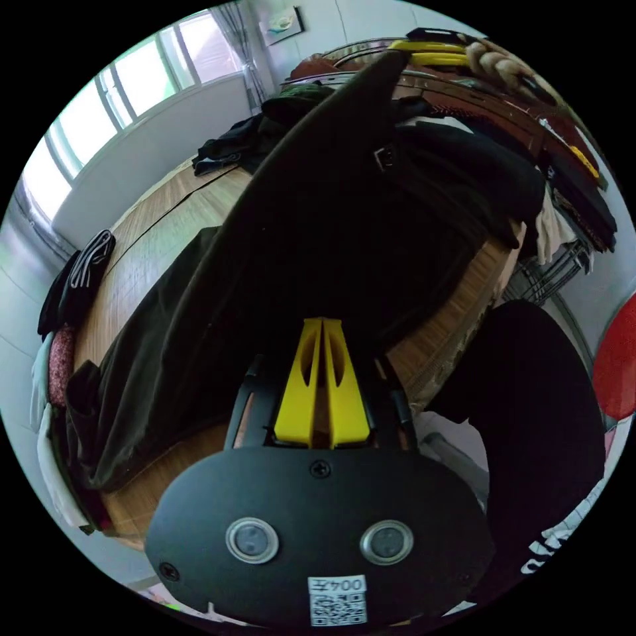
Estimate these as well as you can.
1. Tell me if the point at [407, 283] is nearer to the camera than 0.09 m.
no
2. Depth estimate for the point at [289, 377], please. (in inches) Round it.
3 in
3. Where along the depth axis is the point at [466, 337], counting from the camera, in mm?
200 mm
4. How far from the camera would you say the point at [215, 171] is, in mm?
500 mm
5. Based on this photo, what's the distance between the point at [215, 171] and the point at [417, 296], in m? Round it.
0.81 m
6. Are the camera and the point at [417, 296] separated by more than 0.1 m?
yes
